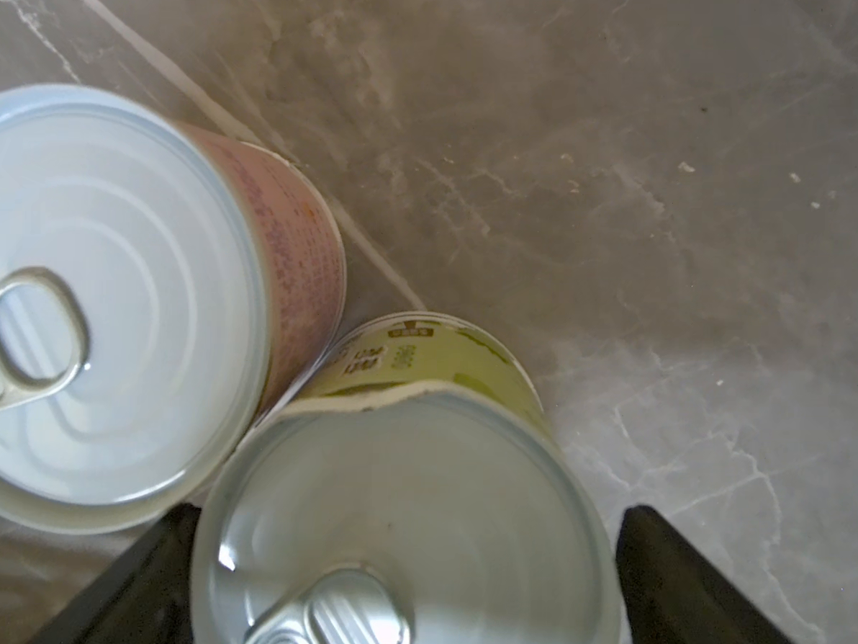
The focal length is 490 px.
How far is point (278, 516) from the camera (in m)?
0.09
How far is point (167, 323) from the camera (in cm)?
8.8
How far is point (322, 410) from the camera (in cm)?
8.2
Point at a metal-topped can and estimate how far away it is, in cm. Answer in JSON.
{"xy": [402, 547], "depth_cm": 8.4}
